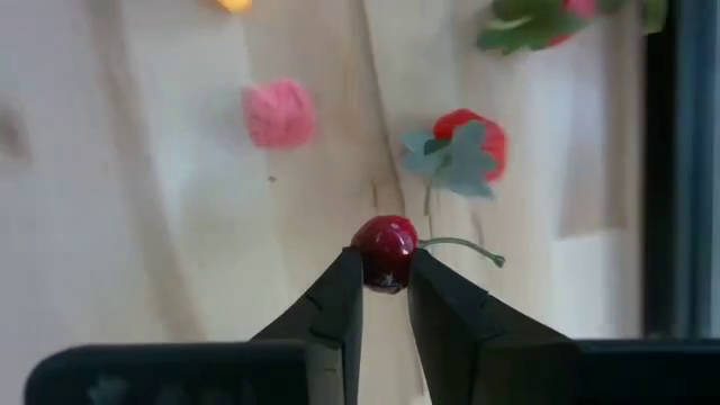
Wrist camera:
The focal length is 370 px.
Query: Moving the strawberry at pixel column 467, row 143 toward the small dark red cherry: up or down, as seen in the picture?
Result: Down.
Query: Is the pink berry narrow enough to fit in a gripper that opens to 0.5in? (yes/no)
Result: No.
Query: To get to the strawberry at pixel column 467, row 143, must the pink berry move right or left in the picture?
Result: Right.
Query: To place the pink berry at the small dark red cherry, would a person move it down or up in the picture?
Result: Down.
